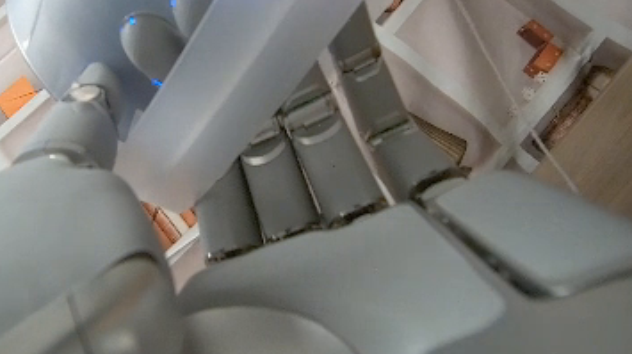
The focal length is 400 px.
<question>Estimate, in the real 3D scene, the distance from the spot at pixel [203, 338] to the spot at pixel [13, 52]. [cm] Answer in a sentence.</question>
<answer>I get 65.7 cm.</answer>
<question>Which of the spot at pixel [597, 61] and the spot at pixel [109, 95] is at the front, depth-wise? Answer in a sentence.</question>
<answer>It's the spot at pixel [109, 95].</answer>
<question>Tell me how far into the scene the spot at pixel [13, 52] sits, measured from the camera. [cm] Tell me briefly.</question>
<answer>Roughly 50.7 cm.</answer>
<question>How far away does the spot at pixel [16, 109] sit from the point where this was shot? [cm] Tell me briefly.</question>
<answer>Around 49.6 cm.</answer>
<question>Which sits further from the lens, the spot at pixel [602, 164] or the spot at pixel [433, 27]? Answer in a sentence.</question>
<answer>The spot at pixel [433, 27] is the farther one.</answer>
